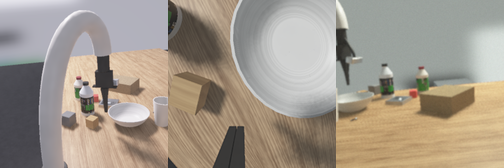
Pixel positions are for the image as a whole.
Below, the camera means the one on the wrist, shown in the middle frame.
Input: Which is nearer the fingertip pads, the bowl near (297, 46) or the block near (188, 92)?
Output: the block
